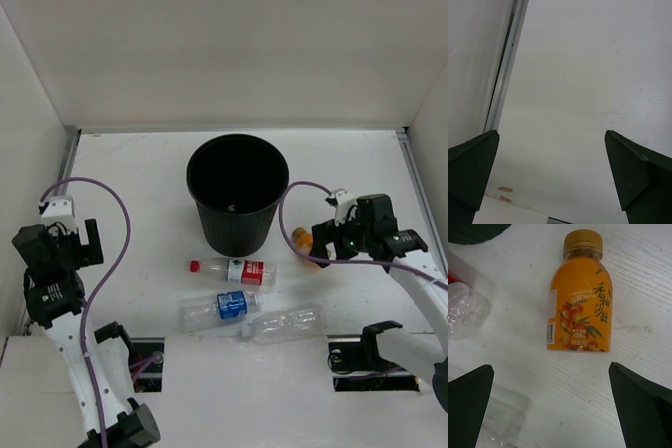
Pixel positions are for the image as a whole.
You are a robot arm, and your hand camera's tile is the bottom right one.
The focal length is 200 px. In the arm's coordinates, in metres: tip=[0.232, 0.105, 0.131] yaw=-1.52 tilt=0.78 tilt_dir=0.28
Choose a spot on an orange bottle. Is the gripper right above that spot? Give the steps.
Orange bottle: at (579, 299)
Spot straight below the gripper: (572, 346)
Error right in the image ≈ 0.017 m
Error up in the image ≈ 0.052 m
Image right, in the arm's axes = (cos(yaw), sin(yaw)) = (cos(-1.52), sin(-1.52)) = (0.051, -0.999)
Image up, in the arm's axes = (-sin(yaw), cos(yaw)) = (0.999, 0.051)
Move = error right · image right + error up · image up = 0.017 · (0.051, -0.999) + 0.052 · (0.999, 0.051) = (0.053, -0.014) m
Goal = tip + move = (0.232, 0.105) + (0.053, -0.014) = (0.285, 0.091) m
Distance to move = √(0.053² + (-0.014)²) = 0.055 m
Lined up (within 0.02 m)? 0.055 ≥ 0.02, so no
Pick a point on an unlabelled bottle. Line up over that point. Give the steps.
Unlabelled bottle: at (494, 423)
Spot straight below the gripper: (572, 346)
Error right in the image ≈ -0.116 m
Error up in the image ≈ -0.116 m
Image right, in the arm's axes = (cos(yaw), sin(yaw)) = (cos(-1.52), sin(-1.52)) = (0.051, -0.999)
Image up, in the arm's axes = (-sin(yaw), cos(yaw)) = (0.999, 0.051)
Move = error right · image right + error up · image up = -0.116 · (0.051, -0.999) + (-0.116) · (0.999, 0.051) = (-0.122, 0.110) m
Goal = tip + move = (0.232, 0.105) + (-0.122, 0.110) = (0.110, 0.215) m
Distance to move = √((-0.122)² + 0.110²) = 0.164 m
Lined up already (within 0.02 m)? 0.164 ≥ 0.02, so no
